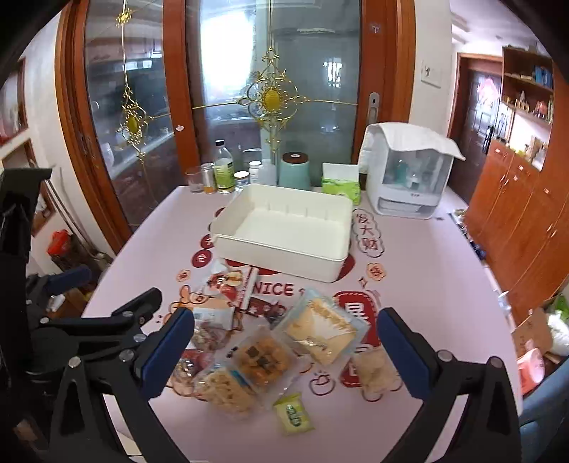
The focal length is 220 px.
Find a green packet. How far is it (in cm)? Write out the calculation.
Pixel: (348, 188)
Endpoints: (321, 189), (360, 193)
Apparent span = √((360 − 321)² + (193 − 189)²) = 39 px
Real span ≈ 12.8 cm
Depth = focal length × real span ÷ apparent span = 220 × 12.8 ÷ 39 = 72.2 cm
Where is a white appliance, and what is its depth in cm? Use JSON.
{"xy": [405, 161], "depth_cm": 53.8}
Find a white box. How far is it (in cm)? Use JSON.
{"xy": [287, 230], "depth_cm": 60.0}
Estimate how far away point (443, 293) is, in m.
0.428
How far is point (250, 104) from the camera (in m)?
0.627
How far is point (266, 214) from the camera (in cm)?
65.7
